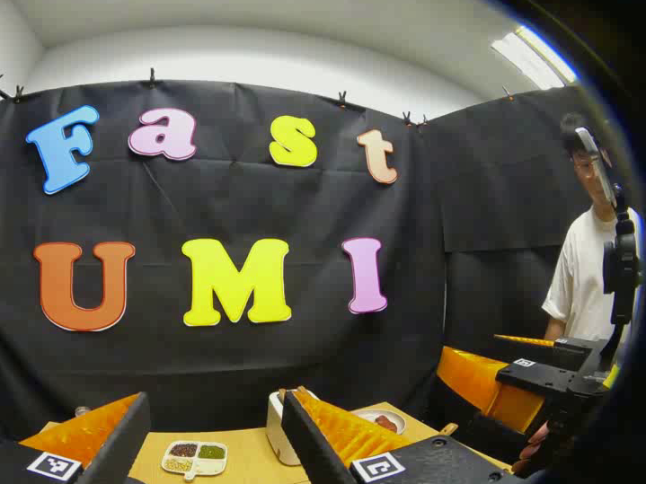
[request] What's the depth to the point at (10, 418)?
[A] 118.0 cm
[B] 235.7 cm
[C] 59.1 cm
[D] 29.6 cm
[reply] [D]
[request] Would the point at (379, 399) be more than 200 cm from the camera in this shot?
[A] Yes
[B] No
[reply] [B]
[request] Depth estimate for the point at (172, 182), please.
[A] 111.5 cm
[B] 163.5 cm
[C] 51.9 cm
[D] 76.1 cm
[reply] [D]
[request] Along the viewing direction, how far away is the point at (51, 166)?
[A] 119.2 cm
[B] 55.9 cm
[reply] [B]
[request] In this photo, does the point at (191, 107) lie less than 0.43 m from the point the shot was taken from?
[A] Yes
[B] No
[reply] [B]
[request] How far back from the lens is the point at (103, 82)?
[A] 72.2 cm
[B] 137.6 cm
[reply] [A]
